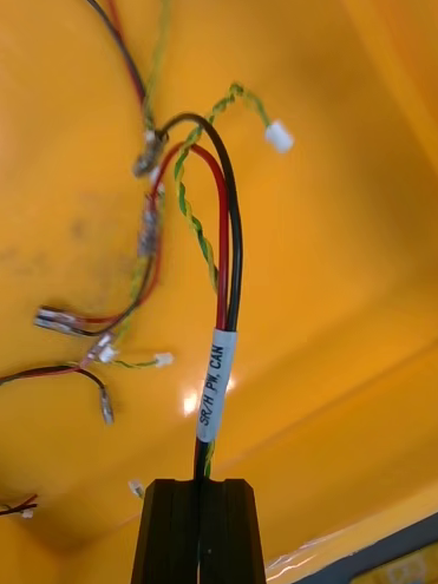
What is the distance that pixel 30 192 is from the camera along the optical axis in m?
0.192

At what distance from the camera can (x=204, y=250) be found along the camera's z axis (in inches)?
8.20

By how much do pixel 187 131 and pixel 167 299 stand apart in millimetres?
77

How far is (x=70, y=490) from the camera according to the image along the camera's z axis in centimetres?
27.2

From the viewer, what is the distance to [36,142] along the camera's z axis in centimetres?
18.2

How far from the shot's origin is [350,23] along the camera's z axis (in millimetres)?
172

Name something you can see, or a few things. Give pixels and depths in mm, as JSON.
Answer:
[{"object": "orange bin", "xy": [378, 185], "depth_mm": 203}]

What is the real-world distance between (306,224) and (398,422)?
0.105 metres

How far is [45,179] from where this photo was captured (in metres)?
0.190

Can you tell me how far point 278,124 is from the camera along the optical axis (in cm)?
18.5

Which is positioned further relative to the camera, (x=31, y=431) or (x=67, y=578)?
(x=67, y=578)

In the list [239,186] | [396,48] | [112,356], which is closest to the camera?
[396,48]

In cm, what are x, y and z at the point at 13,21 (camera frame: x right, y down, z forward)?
(-7.6, -10.0, 16.2)

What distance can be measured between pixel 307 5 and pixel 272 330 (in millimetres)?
141

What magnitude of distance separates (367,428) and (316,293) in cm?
7.3

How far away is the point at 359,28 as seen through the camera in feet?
0.567

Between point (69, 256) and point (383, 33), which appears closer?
point (383, 33)

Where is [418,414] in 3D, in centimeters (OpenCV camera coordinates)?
(9.4, 5.8, 22.5)
